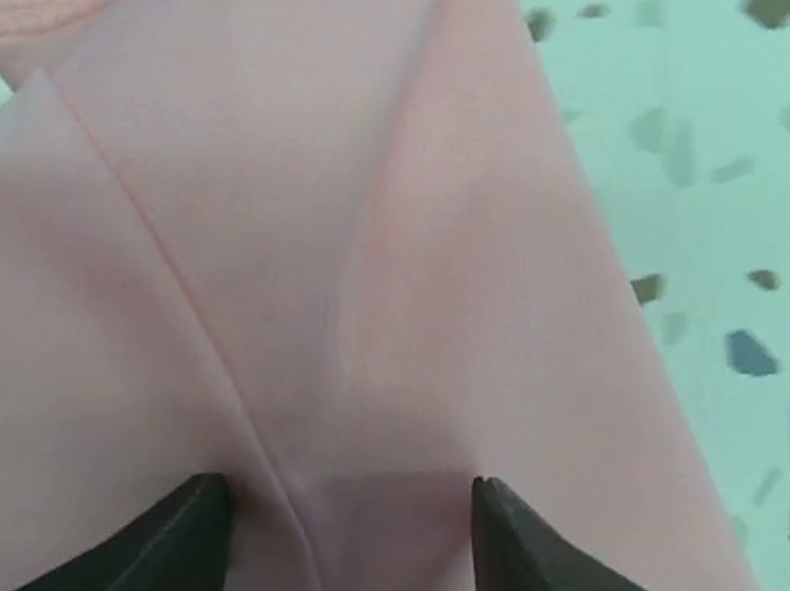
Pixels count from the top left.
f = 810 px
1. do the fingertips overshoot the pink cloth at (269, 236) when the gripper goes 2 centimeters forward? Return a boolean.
false
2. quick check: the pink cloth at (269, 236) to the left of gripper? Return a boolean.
true
